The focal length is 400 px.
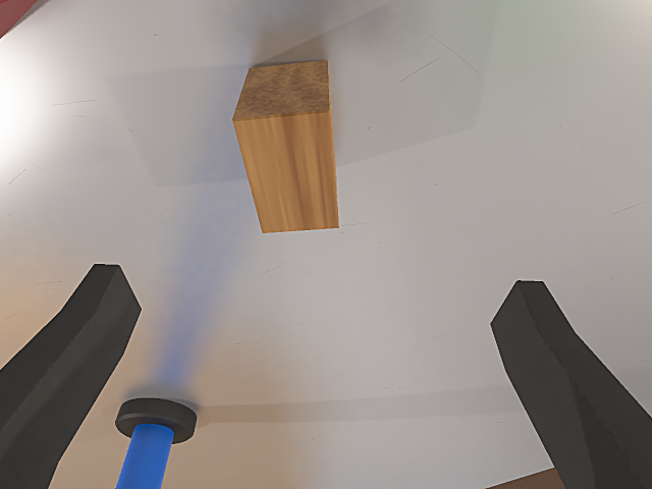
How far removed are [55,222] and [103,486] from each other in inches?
25.72

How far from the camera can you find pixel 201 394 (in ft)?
1.421

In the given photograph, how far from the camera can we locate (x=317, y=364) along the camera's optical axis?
1.269 ft

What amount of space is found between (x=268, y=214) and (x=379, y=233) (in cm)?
10.3

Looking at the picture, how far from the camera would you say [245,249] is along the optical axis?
0.275 meters

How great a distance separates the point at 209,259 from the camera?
28.2 cm

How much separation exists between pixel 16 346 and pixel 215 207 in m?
0.277

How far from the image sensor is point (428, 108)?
0.675 ft

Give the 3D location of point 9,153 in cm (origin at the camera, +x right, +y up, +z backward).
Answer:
(-18.1, 5.2, -21.8)

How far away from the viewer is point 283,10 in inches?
6.80

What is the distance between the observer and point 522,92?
201 millimetres

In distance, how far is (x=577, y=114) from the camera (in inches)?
8.27

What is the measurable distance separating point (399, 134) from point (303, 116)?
8.1 cm

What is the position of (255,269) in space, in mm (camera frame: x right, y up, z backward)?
(-53, -18, -290)
